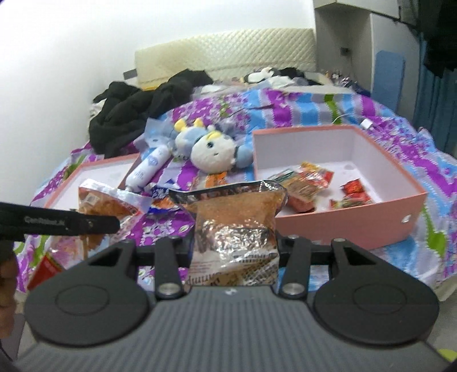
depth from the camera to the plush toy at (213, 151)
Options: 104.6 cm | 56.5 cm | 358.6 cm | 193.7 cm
56.5 cm
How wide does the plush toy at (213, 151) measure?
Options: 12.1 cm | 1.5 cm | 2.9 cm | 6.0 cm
12.1 cm
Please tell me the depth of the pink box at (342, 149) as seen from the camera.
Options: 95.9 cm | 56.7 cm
56.7 cm
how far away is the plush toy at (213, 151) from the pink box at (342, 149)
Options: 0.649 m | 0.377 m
0.377 m
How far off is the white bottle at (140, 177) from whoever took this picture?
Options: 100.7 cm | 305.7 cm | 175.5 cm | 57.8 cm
57.8 cm
